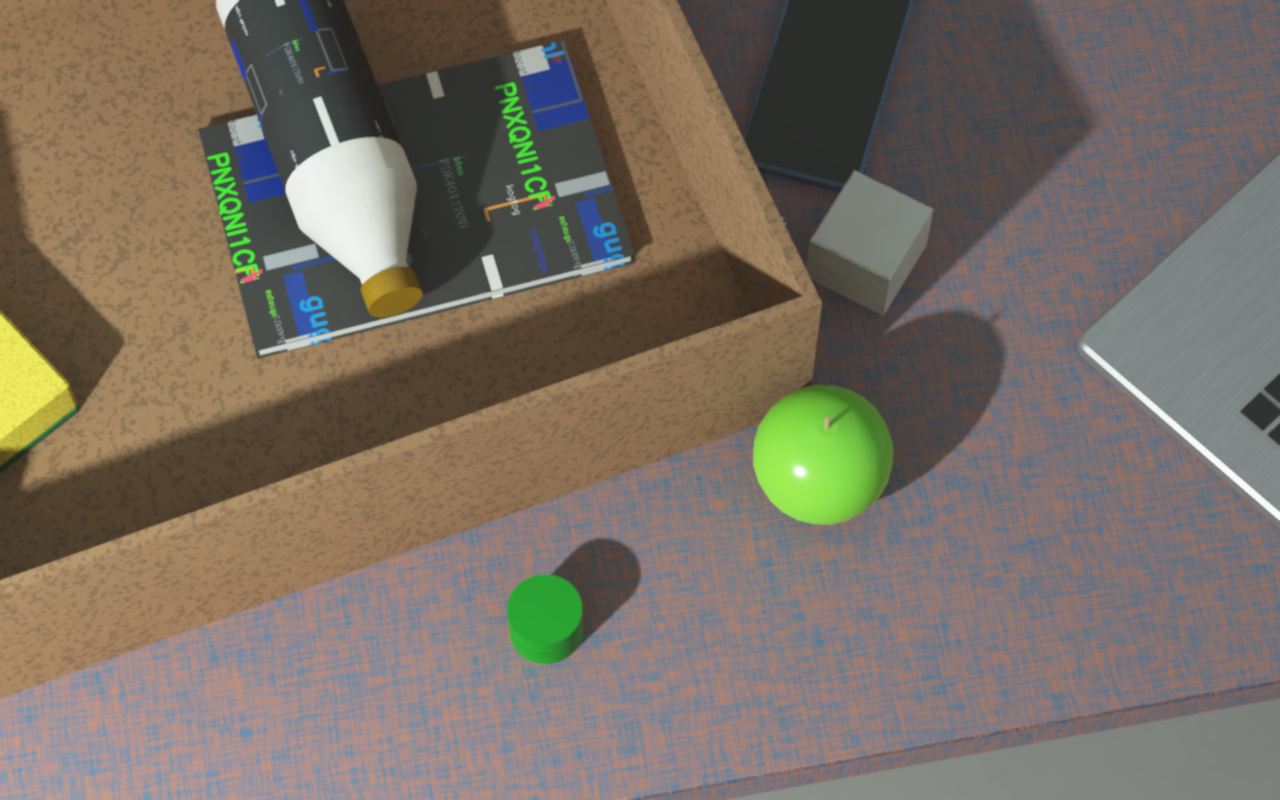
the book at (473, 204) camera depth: 1.5 metres.
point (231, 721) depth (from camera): 1.4 metres.
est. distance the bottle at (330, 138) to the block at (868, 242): 0.3 metres.
